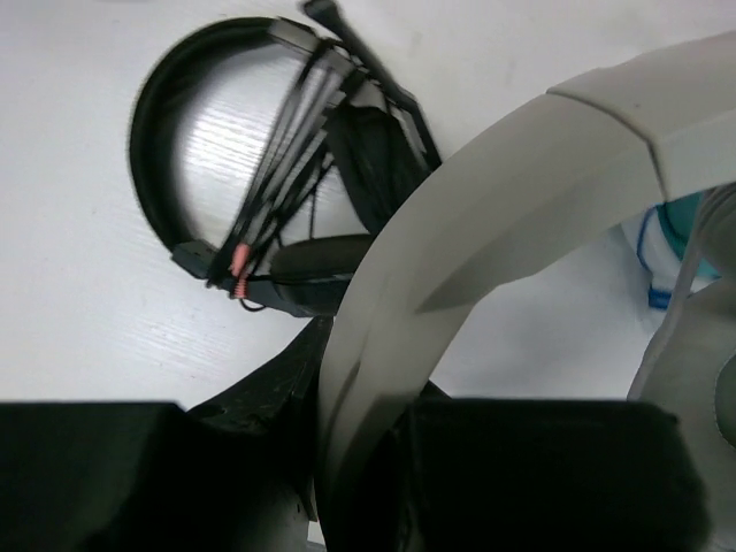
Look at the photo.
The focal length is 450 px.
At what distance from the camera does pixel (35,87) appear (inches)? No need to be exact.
11 inches.
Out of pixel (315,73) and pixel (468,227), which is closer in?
Pixel (468,227).
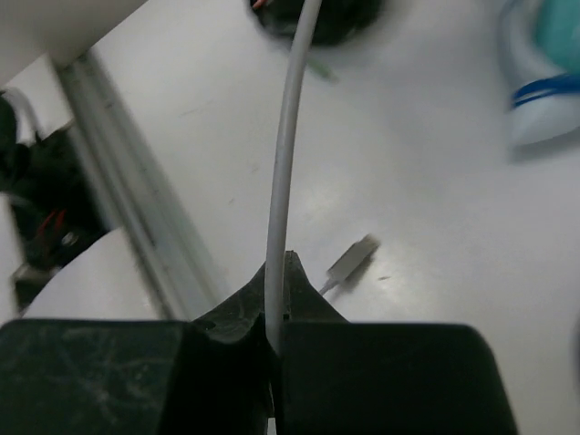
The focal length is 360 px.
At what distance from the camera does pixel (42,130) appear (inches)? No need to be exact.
19 inches.
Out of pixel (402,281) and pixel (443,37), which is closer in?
Pixel (402,281).
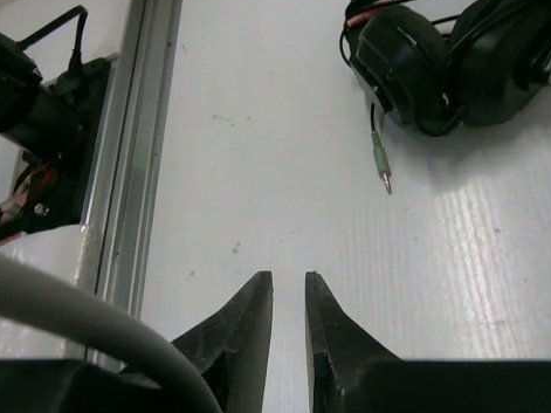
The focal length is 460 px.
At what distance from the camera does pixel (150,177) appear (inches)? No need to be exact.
17 inches.
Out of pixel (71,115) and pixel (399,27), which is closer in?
Pixel (399,27).
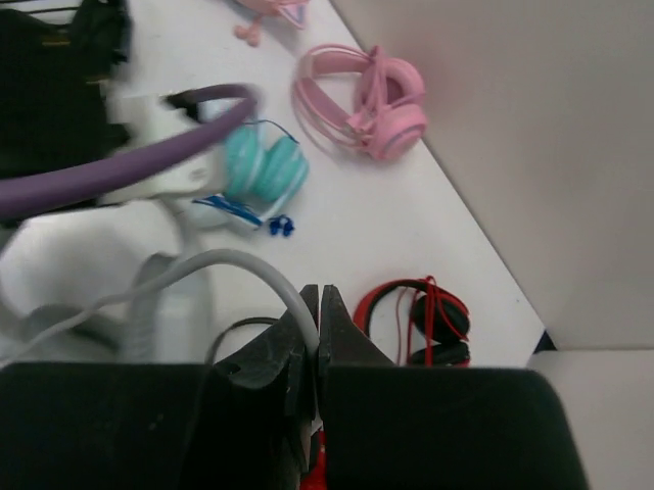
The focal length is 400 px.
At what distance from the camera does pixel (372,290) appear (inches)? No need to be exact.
24 inches.
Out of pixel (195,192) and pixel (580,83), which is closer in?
Pixel (195,192).
